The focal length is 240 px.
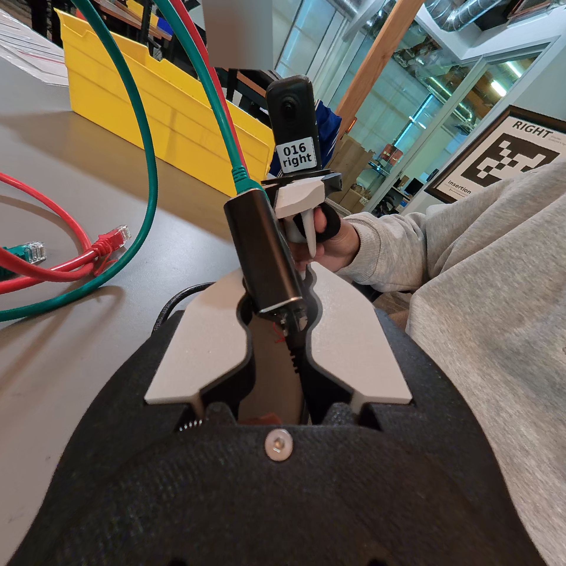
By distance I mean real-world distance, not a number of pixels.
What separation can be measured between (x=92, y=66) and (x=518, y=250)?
0.547 metres

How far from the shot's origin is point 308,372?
7.4cm

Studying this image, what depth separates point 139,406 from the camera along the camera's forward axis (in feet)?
0.200

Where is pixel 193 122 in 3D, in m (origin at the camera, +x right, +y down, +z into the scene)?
(-0.127, -0.226, 0.335)

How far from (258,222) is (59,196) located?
0.738 feet

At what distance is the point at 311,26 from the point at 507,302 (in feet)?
23.304

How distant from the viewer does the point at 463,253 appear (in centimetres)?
30.3

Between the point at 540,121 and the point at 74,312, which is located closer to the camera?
the point at 74,312

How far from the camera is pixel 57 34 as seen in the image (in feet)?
6.719

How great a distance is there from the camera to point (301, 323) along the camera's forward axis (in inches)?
4.17

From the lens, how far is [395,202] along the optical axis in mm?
4429

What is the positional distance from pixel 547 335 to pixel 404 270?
16.9 cm

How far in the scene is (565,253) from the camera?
223 mm

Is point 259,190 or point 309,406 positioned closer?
point 259,190

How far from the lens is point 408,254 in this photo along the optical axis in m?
0.353

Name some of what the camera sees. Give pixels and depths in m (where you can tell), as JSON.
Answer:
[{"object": "red plug", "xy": [115, 237], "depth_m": 0.191}, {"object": "grey table", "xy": [92, 352], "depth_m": 0.141}, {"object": "black switch", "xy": [263, 244], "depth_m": 0.102}, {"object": "green cord", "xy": [244, 181]}, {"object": "green plug", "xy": [31, 252], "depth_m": 0.152}, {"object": "yellow bin", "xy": [171, 122], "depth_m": 0.338}]

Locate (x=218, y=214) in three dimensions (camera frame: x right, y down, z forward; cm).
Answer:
(-9.3, -9.9, 34.1)

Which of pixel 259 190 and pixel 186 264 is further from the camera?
pixel 186 264
